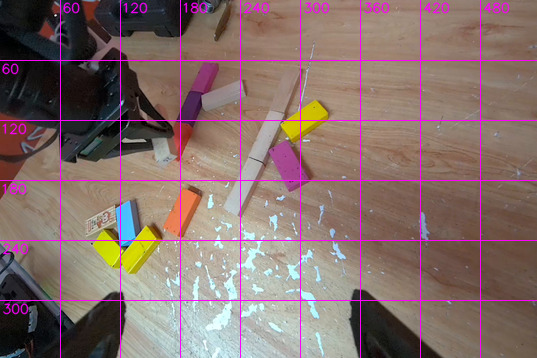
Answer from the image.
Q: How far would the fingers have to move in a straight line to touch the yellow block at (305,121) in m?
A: 0.274 meters
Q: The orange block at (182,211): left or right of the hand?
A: left
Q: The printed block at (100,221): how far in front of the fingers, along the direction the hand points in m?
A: 0.244 meters
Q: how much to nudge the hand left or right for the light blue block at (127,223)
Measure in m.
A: 0.175 meters to the left
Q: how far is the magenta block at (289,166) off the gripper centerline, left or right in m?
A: 0.065 meters to the right
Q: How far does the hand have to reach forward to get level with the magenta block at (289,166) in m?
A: 0.217 meters
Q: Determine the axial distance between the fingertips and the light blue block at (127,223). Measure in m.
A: 0.228 meters
